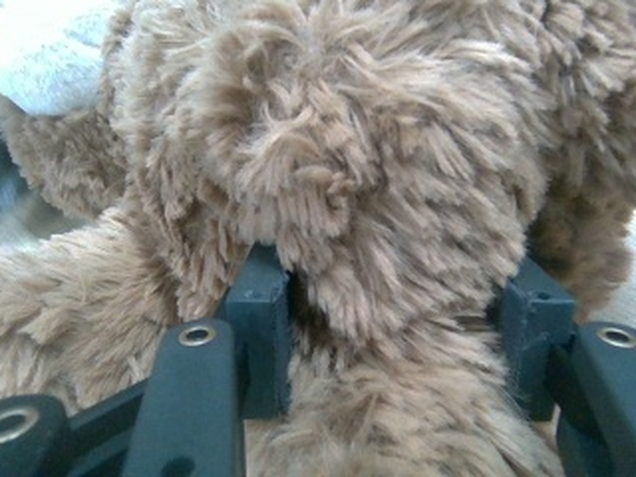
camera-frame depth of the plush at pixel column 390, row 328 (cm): 7.7
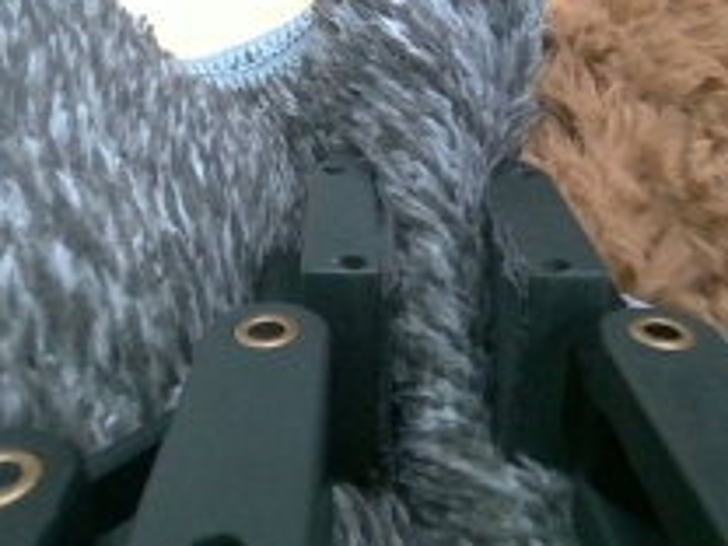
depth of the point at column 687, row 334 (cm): 7.6
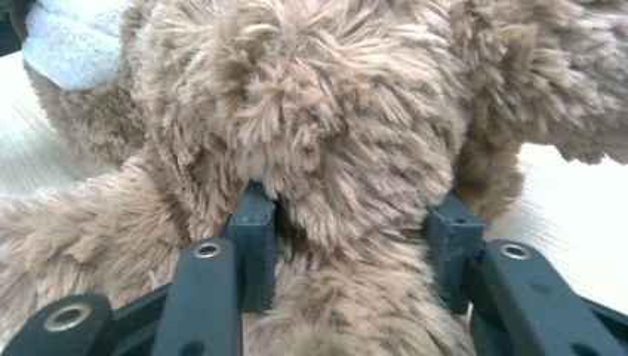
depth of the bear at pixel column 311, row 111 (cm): 7.4
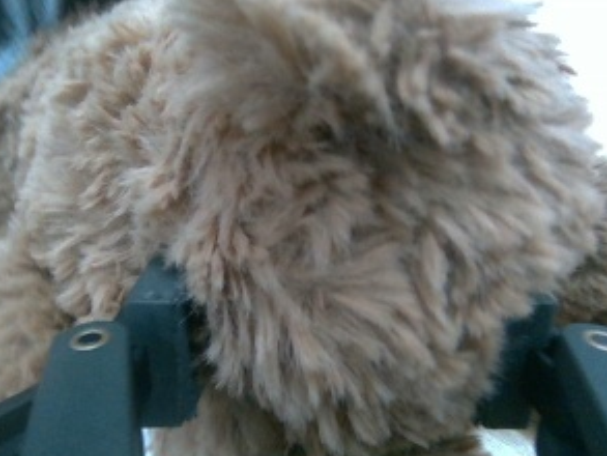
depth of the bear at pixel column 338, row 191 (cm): 7.3
